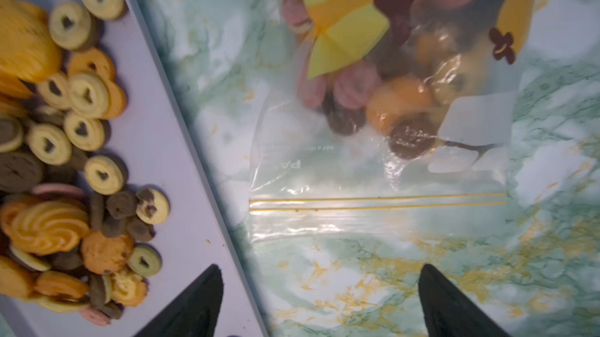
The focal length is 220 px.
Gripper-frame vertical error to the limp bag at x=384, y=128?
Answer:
3 cm up.
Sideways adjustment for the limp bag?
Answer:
5 cm to the right.
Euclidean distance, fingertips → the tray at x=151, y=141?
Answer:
About 16 cm.
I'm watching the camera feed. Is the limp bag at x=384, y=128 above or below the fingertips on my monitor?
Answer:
Above.
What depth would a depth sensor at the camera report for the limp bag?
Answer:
About 16 cm.
